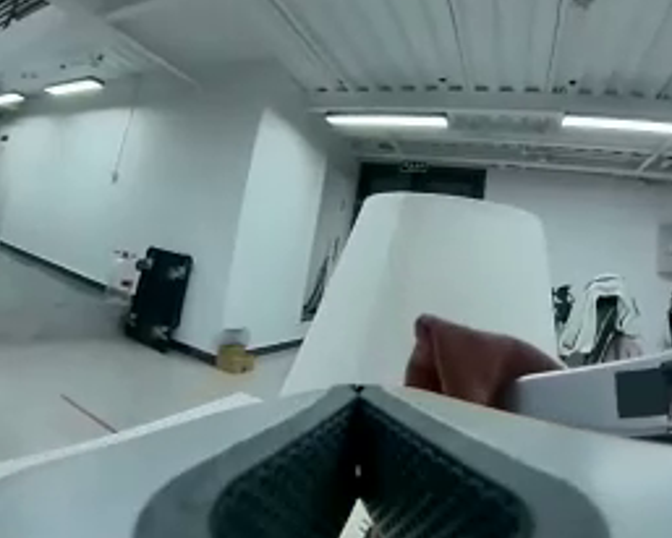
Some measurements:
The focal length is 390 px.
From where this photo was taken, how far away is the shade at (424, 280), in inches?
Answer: 9.4 inches
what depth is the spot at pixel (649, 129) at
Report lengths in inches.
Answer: 100.1 inches
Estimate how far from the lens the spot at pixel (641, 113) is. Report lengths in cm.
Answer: 272.0 centimeters
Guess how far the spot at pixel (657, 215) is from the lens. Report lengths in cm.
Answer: 387.9 centimeters
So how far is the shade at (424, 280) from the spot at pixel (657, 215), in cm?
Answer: 527.1 centimeters
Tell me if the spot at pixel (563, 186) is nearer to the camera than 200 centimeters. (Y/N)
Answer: N
